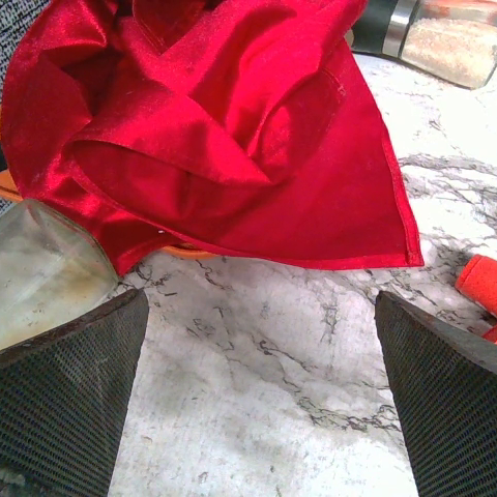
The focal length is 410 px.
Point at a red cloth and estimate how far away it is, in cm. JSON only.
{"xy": [218, 124], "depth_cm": 22.4}
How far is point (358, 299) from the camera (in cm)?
23.7
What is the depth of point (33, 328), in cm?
18.3
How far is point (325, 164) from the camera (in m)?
0.28
